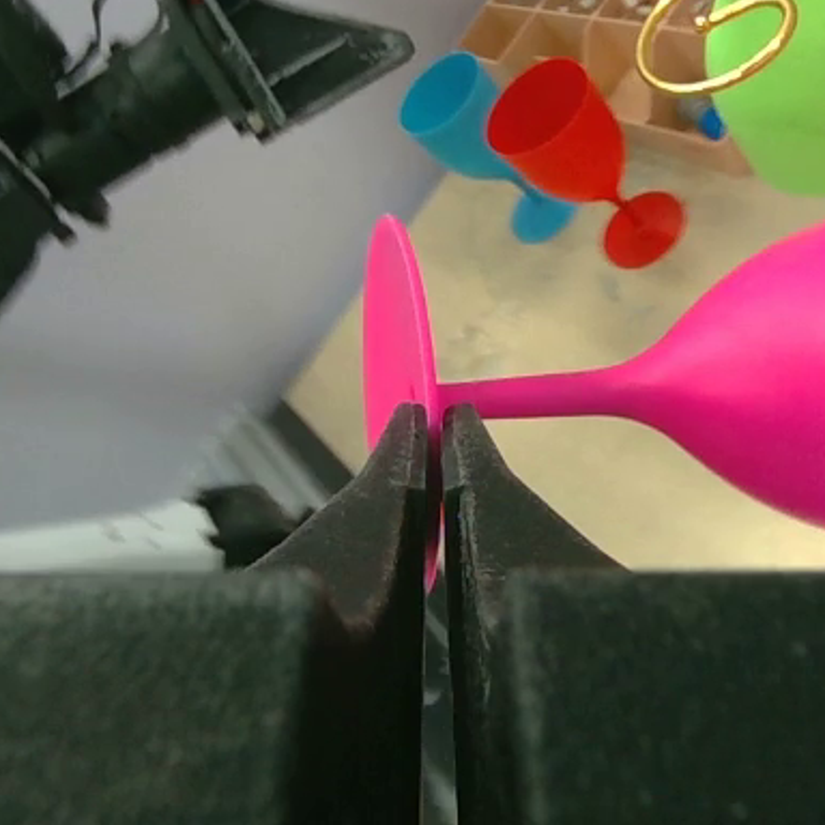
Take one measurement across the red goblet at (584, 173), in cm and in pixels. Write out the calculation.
Actual size ≈ 18.1 cm
Opposite edges: (516, 77), (648, 263)
Size in pixels = √((648 - 516)² + (263 - 77)²) = 228 px
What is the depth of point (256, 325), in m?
0.911
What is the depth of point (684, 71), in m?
0.686
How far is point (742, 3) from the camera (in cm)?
33.8
